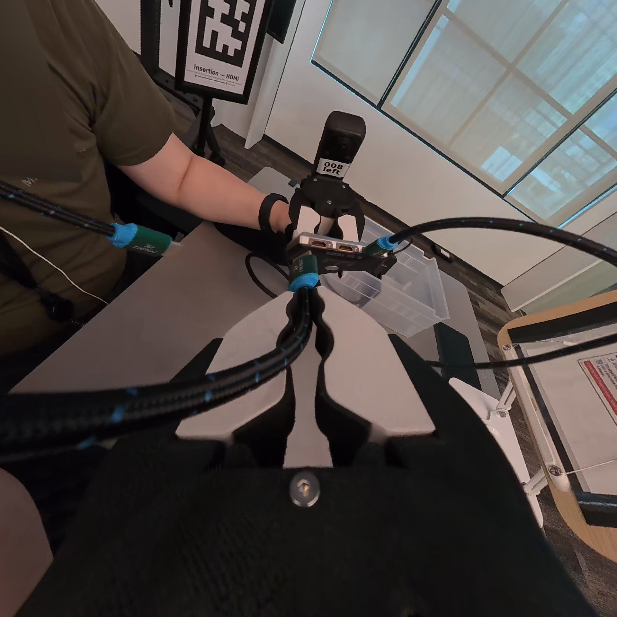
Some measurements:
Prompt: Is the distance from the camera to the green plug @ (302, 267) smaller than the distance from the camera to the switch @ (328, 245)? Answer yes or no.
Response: Yes

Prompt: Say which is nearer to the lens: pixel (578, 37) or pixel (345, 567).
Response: Measured from the camera, the closer of pixel (578, 37) and pixel (345, 567) is pixel (345, 567).

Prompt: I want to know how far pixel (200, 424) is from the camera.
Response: Pixel (200, 424) lies at roughly 6.6 cm from the camera.

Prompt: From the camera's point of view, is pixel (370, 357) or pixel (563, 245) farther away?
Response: Of pixel (563, 245) and pixel (370, 357), the more remote from the camera is pixel (563, 245).

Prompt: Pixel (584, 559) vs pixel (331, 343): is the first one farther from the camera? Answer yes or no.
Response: Yes

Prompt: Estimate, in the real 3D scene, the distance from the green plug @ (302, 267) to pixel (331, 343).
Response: As the crow flies, the green plug @ (302, 267) to pixel (331, 343) is 6.6 cm.

